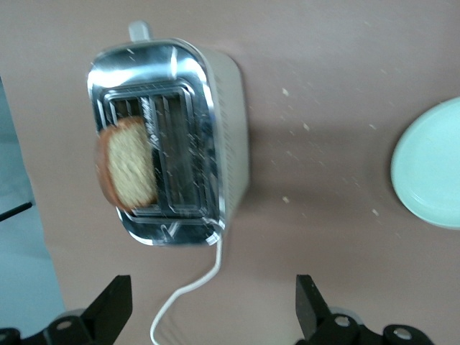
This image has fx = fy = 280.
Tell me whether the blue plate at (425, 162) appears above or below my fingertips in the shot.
above
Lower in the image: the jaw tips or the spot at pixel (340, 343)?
the spot at pixel (340, 343)
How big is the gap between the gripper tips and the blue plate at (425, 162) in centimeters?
40.4 cm
